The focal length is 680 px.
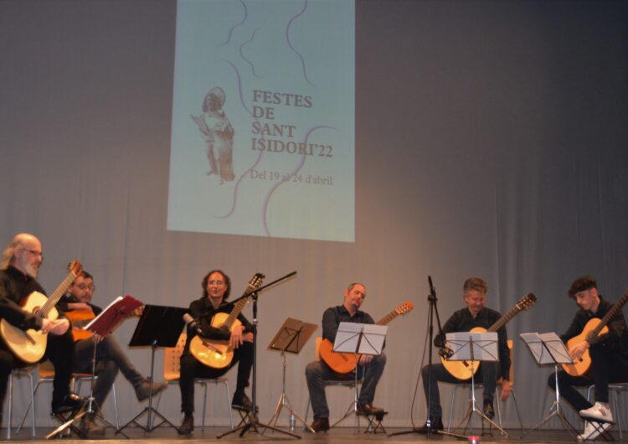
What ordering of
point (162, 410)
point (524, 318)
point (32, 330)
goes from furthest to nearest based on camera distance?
point (524, 318) > point (162, 410) > point (32, 330)

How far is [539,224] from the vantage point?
764cm

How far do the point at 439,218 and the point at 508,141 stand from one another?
1.29m

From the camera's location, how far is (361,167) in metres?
7.19

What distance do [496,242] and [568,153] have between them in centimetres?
146

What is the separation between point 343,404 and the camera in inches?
263

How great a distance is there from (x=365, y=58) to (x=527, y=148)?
2167 millimetres

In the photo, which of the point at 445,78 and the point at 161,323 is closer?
the point at 161,323

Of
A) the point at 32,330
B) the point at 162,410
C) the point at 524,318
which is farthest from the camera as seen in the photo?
the point at 524,318

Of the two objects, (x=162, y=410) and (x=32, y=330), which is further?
(x=162, y=410)

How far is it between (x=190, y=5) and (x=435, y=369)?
4260 mm

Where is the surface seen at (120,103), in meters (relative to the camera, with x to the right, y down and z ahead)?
(-1.86, -1.14, 6.48)

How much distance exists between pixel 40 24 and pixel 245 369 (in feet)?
12.3

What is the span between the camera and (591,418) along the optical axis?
5.02 m

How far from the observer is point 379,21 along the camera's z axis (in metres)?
7.54

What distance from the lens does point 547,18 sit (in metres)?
8.13

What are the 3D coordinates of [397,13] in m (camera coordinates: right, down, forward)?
(0.94, -2.35, 7.64)

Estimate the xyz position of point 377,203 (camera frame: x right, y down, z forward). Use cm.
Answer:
(67, -20, 720)

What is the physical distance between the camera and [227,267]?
21.5 feet

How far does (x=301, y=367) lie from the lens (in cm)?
657

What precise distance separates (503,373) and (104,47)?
476 cm

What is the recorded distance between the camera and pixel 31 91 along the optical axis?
20.6 ft

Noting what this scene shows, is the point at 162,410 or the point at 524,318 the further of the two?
the point at 524,318
